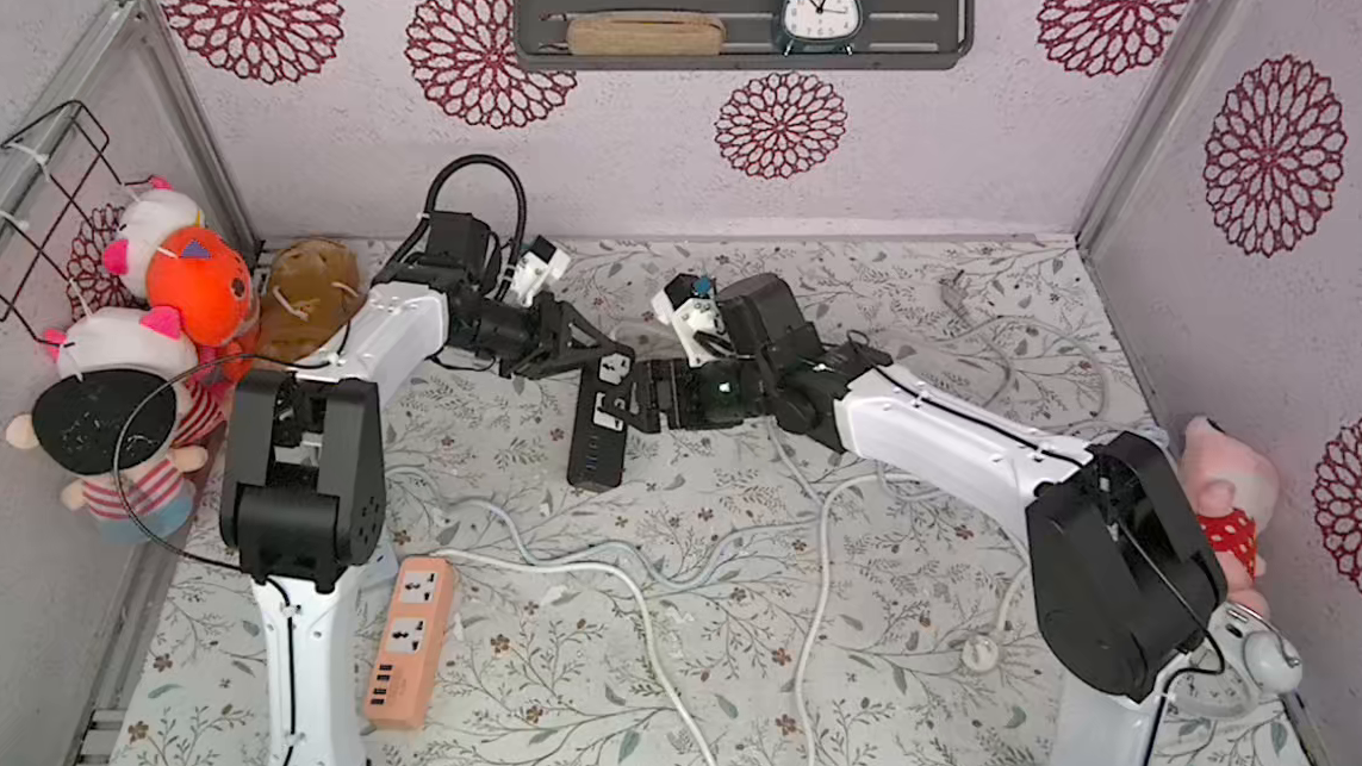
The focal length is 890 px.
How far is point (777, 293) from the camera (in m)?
0.72
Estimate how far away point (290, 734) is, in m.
0.63
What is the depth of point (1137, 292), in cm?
116.6
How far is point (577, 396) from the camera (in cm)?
94.9
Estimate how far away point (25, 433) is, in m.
0.80
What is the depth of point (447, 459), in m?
1.02
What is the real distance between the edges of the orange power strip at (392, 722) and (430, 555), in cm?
15.8
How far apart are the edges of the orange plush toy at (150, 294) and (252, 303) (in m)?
0.10
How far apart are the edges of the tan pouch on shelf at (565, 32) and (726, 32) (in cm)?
16.4
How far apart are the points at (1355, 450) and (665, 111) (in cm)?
80.3
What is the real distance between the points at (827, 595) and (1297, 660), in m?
0.40
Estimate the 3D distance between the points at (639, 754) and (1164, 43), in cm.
99.2
